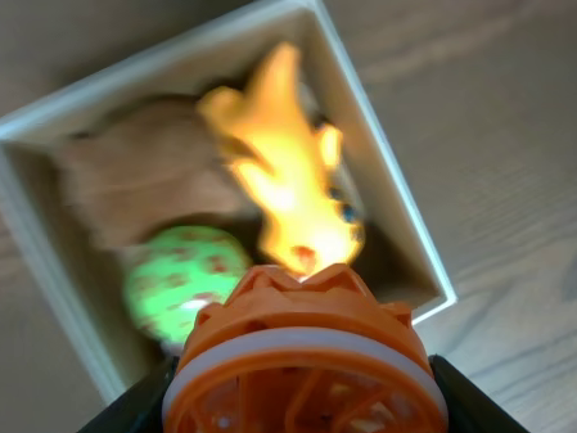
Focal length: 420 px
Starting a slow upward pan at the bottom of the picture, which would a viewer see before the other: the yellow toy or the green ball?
The green ball
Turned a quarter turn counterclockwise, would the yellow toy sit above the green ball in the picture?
Yes
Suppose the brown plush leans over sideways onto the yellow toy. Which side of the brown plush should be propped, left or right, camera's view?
Right
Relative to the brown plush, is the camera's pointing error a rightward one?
Yes
